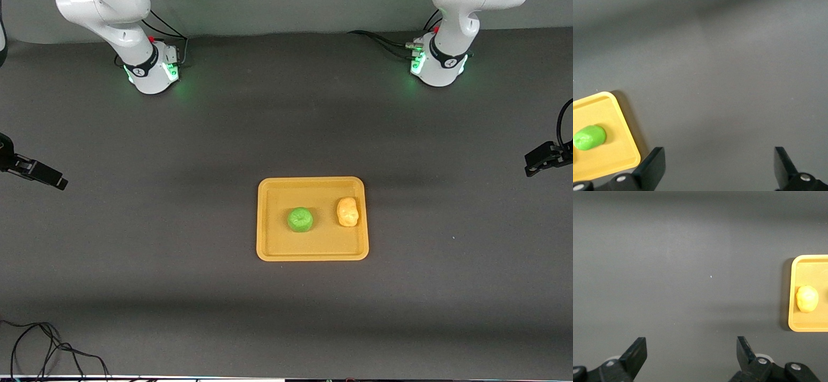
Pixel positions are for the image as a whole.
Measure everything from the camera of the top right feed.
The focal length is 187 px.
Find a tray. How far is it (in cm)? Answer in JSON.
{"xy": [623, 137], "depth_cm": 62.7}
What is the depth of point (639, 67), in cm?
58.7
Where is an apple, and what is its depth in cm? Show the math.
Position in the image: (589, 137)
Edge pixels: (584, 127), (593, 148)
Apparent span = sqrt((593 - 584)^2 + (148 - 127)^2) = 23 px
Physical span: about 7.3 cm
Depth = focal length * physical span / apparent span = 187 * 7.3 / 23 = 59.4 cm
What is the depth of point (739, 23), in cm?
55.0
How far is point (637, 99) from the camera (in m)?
0.605
